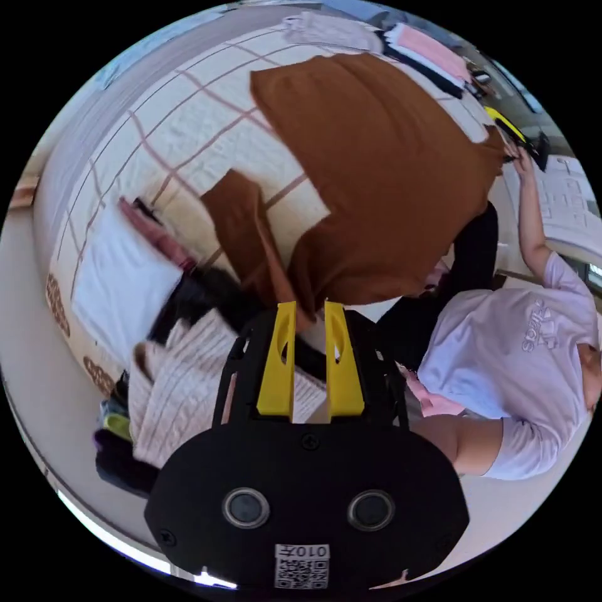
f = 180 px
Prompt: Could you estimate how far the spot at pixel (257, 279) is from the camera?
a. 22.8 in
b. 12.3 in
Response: b.

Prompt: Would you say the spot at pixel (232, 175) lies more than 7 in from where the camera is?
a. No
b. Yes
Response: b.

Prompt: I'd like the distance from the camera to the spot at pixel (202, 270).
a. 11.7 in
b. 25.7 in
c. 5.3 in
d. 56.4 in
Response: a.

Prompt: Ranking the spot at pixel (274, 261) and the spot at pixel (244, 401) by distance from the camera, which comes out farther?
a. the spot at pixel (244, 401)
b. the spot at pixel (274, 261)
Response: b.

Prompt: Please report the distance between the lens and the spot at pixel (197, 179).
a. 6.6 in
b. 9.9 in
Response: b.

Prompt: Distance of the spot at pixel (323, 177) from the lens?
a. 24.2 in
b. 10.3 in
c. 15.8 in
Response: b.

